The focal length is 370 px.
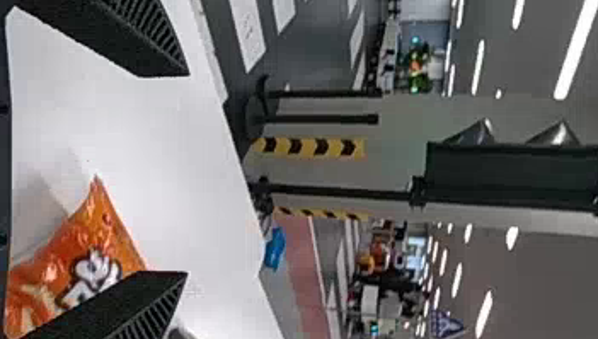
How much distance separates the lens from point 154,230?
51.1cm

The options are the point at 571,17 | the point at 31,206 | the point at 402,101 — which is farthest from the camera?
the point at 571,17

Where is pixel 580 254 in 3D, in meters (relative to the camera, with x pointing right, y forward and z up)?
(2.780, 3.456, -0.844)

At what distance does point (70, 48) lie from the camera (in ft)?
1.236

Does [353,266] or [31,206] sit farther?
[353,266]

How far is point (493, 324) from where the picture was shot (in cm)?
598.3

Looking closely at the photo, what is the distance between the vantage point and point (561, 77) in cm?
366.0

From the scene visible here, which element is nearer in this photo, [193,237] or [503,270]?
[193,237]

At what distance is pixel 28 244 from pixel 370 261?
10098 mm

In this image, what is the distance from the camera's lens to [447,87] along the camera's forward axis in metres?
12.040

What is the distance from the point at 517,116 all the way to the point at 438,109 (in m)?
0.542

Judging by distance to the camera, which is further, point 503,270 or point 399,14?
point 399,14

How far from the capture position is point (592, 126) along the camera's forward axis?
7.617ft

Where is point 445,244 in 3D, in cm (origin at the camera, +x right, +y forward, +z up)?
(426.8, 1047.8, -218.7)

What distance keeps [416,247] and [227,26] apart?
11.976 meters

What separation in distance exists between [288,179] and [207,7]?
1310mm

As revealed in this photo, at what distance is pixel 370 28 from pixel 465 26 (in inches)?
109.00

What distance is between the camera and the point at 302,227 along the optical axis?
4.174 m

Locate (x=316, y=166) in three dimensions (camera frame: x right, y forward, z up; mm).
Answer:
(127, 2687, 24)

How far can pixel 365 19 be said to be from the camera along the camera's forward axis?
854.8cm

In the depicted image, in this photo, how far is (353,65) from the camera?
23.566 ft

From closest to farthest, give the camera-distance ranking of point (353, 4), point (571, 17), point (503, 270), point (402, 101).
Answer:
point (402, 101) → point (571, 17) → point (503, 270) → point (353, 4)

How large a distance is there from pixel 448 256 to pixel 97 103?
35.191 ft
